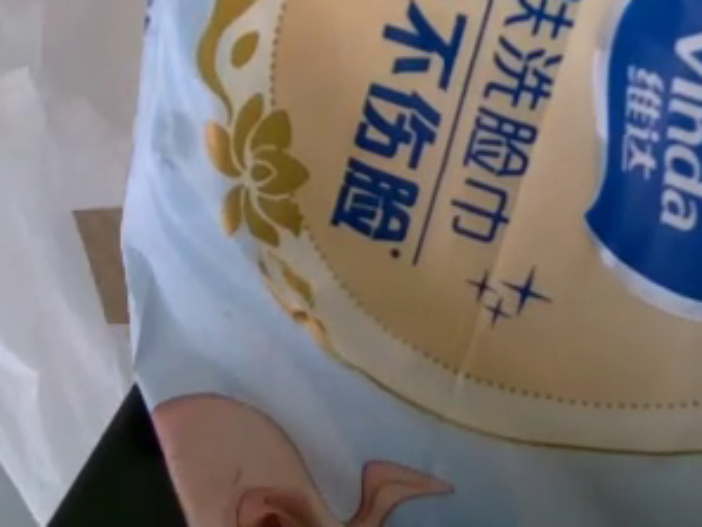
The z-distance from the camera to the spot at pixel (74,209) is 14.8 cm.
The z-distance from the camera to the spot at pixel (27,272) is 14.6 cm.
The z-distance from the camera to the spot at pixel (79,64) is 15.4 cm.
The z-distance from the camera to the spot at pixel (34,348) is 14.5 cm.
